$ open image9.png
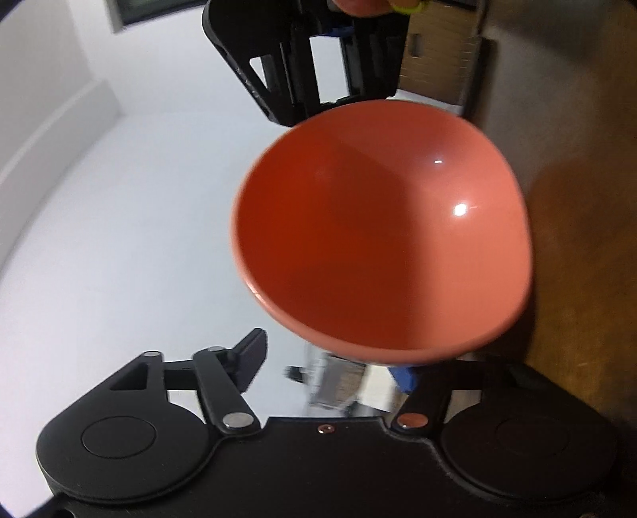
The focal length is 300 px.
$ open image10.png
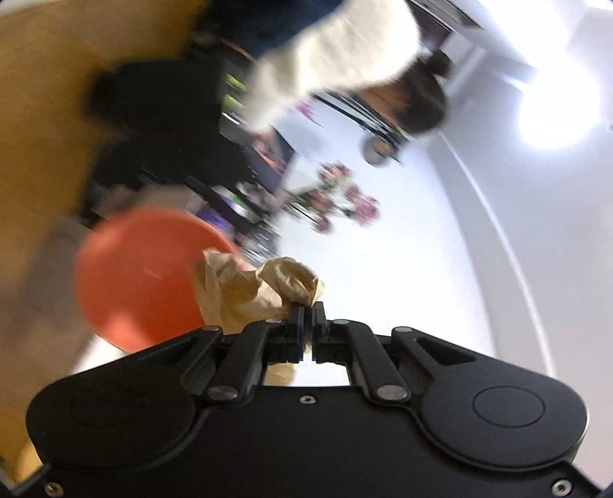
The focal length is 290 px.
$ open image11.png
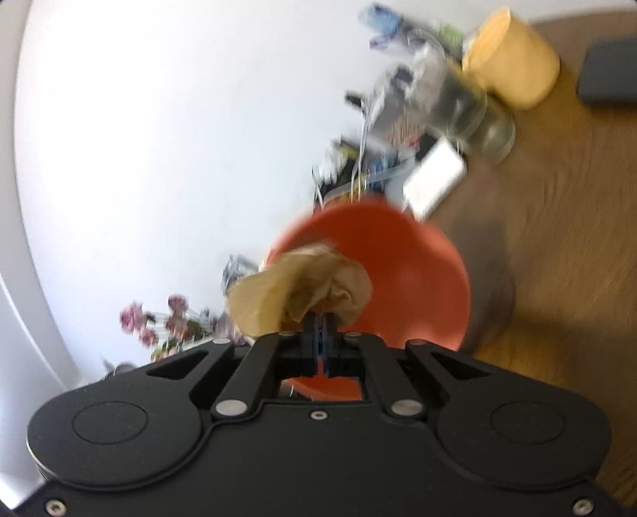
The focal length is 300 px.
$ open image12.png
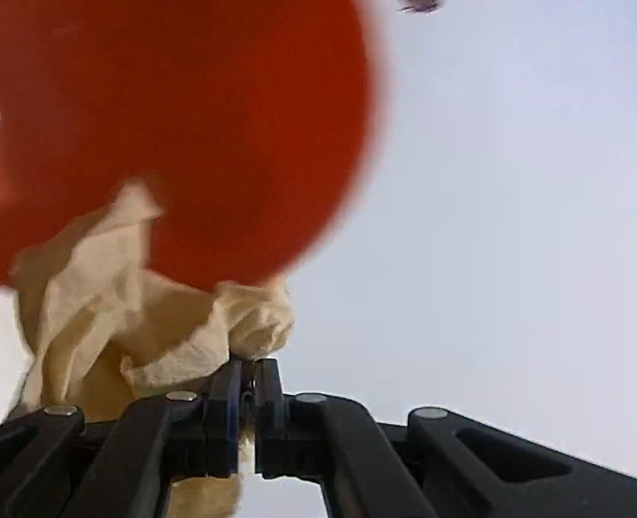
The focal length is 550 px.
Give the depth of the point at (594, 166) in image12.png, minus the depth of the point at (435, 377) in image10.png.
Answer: 101.3 cm.
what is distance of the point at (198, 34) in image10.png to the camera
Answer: 21.2 cm.
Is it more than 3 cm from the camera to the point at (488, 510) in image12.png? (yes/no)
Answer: Yes.
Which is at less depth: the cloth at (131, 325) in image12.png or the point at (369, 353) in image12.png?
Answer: The cloth at (131, 325) in image12.png.
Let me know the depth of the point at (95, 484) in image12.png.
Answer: 6.5 cm.
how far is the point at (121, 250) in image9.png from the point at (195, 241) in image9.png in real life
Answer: 30.4 cm.
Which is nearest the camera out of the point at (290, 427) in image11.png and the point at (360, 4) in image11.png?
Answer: The point at (290, 427) in image11.png.
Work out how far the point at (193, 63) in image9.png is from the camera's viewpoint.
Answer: 105.0 cm.
